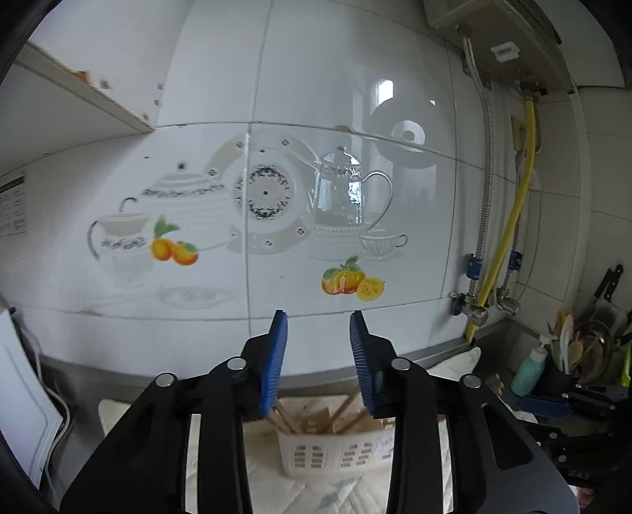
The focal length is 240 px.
The point at <412, 168> or the point at <202, 104>: which one is nearer the camera?
The point at <202, 104>.
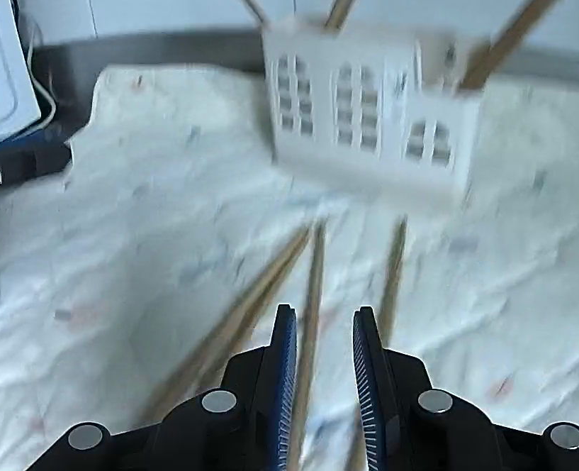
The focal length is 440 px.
The point at <548, 103> or the point at <52, 433>: which one is nearer the camera?
The point at <52, 433>.
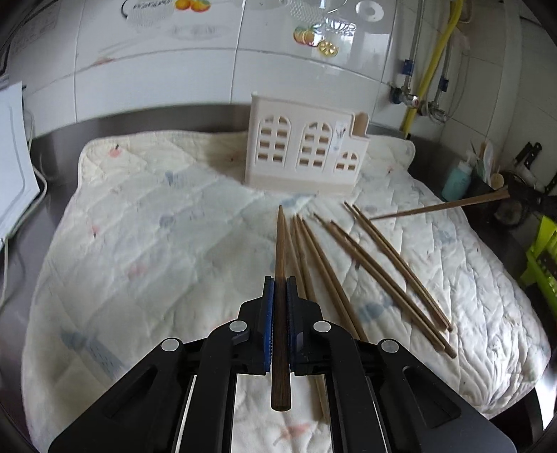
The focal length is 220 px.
The point at <127, 248> or the point at <424, 139>: which one is nearer the camera?
The point at <127, 248>.
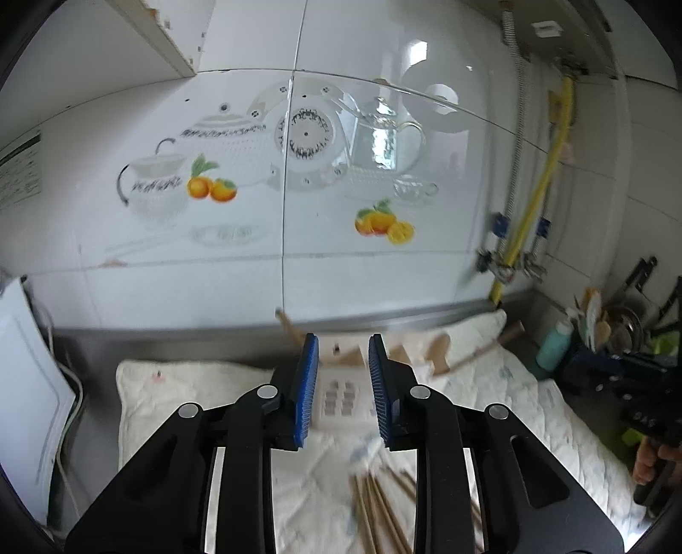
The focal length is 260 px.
The point at <270, 182> or the point at <479, 206>: which one is nearer the camera?
The point at <270, 182>.
